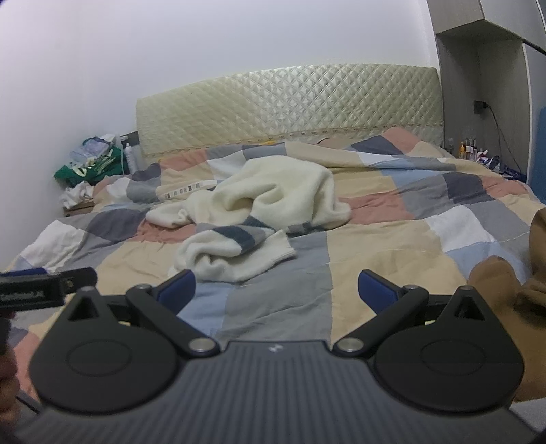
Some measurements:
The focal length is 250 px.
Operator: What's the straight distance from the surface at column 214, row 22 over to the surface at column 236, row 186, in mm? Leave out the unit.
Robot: 1170
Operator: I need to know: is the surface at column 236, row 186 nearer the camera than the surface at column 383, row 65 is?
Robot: yep
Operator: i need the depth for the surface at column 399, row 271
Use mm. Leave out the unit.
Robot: 379
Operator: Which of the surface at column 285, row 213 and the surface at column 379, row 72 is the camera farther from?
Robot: surface at column 379, row 72
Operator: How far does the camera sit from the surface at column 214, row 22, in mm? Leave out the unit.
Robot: 1139
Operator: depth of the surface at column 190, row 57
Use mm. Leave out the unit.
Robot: 1213
